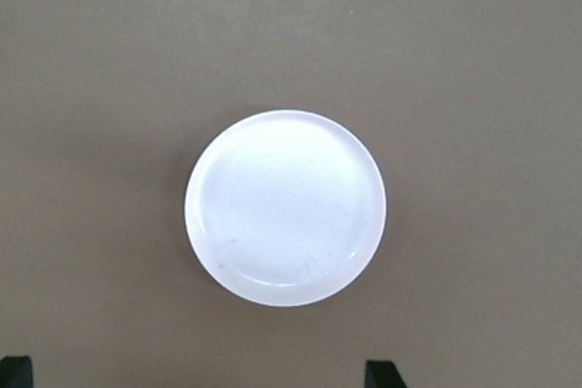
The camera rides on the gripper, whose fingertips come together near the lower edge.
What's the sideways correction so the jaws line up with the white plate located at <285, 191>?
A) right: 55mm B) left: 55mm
A
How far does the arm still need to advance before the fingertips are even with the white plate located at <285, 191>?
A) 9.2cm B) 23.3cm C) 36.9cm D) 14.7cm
C
